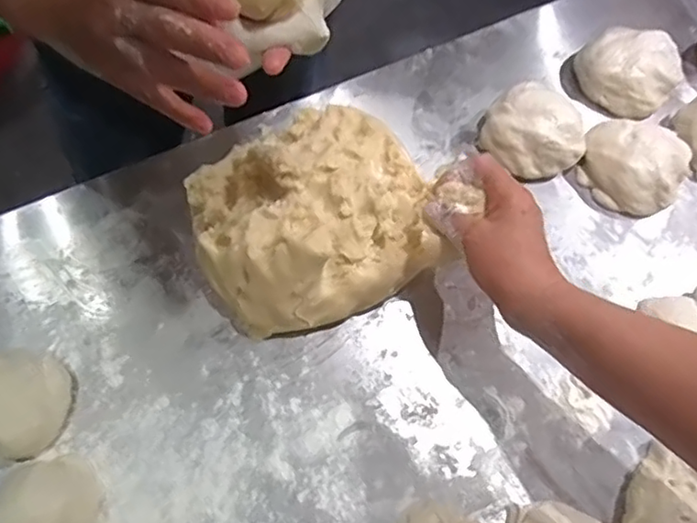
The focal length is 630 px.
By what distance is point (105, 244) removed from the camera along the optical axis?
1.957 ft

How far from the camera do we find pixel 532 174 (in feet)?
2.01

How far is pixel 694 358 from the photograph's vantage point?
0.36 meters

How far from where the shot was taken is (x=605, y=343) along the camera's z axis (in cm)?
39.0

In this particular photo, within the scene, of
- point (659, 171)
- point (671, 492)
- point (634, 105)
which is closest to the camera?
point (671, 492)

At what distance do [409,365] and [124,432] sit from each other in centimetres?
24.7

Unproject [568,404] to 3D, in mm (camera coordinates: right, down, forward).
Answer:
(185, 120, 541)

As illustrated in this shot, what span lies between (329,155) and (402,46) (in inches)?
49.60

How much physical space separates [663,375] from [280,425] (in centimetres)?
29.6

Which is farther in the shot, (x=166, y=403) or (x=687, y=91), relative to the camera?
(x=687, y=91)

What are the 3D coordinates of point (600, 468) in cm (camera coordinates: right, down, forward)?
(20.6, 16.9, 52.5)

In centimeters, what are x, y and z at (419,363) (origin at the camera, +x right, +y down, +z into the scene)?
(6.2, 8.9, 55.3)

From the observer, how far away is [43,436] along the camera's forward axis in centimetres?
49.5

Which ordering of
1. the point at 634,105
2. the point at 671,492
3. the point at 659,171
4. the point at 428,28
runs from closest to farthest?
1. the point at 671,492
2. the point at 659,171
3. the point at 634,105
4. the point at 428,28

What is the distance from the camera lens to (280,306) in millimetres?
512

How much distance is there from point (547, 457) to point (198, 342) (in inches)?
12.20

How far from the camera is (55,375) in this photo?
0.52 m

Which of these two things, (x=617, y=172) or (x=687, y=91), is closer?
(x=617, y=172)

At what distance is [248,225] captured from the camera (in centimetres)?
52.1

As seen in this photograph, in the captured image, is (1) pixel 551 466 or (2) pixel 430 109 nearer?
(1) pixel 551 466

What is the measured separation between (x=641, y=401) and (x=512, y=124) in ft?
1.00

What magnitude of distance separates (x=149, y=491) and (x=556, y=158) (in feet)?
1.52

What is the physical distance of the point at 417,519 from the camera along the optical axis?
0.49 m
